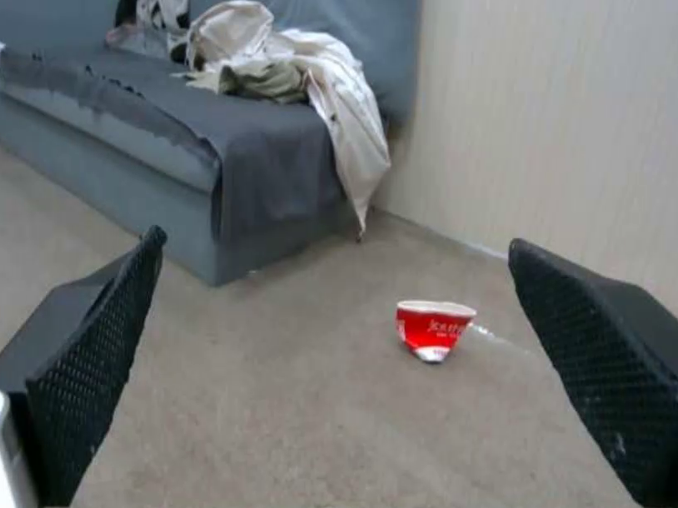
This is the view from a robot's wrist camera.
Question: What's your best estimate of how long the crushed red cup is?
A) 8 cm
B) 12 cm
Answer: B

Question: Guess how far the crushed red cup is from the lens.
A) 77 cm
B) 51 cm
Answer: A

